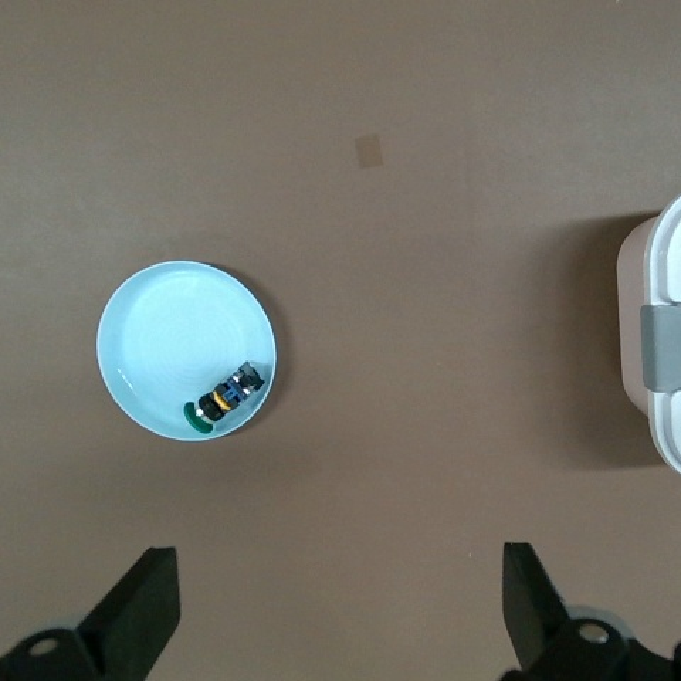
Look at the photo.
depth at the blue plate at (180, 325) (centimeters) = 56.9
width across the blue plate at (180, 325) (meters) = 0.186
